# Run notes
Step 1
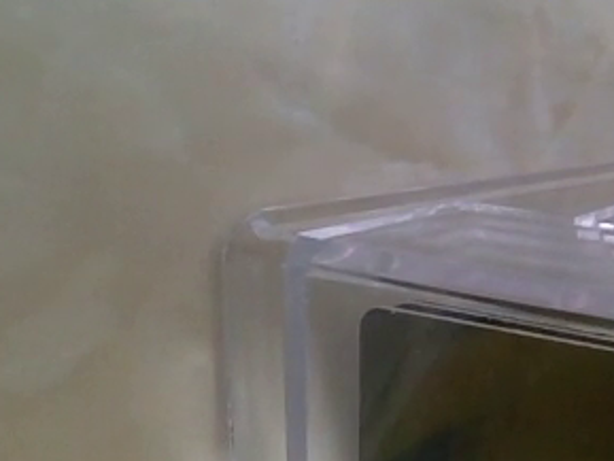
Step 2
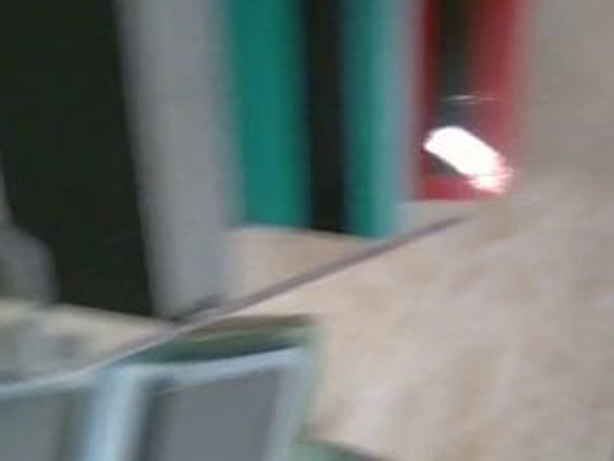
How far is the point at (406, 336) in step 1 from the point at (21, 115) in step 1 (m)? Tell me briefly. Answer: That's roughly 0.047 metres.
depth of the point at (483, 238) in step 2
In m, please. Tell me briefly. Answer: Maybe 0.347 metres.
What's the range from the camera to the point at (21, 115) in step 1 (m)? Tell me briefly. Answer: I'd estimate 0.083 metres.
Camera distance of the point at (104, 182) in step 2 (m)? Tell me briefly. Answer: 0.134 metres.
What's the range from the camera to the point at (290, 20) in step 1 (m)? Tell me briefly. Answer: Roughly 0.096 metres from the viewpoint.
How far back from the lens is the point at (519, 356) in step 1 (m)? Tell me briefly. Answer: Roughly 0.090 metres from the viewpoint.
